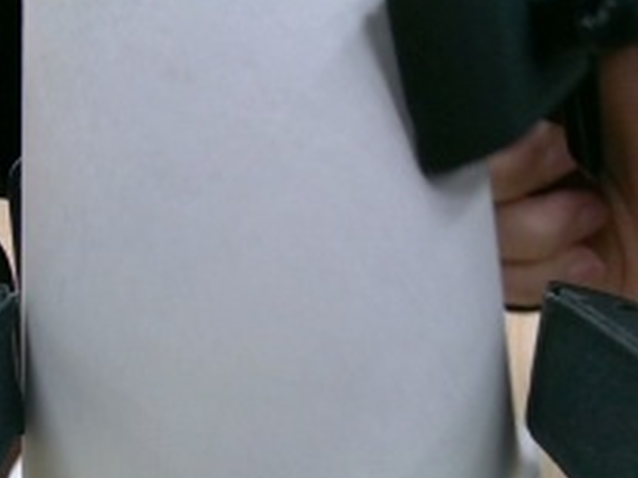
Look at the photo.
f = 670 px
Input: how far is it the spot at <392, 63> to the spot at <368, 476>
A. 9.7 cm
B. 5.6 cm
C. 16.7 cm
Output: B. 5.6 cm
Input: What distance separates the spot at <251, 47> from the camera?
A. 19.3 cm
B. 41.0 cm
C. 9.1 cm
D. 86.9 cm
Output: C. 9.1 cm
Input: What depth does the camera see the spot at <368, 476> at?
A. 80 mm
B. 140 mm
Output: A. 80 mm
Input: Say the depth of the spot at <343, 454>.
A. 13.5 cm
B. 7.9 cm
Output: B. 7.9 cm
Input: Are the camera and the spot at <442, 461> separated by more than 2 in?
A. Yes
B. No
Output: A. Yes
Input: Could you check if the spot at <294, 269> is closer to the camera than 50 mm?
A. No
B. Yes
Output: A. No
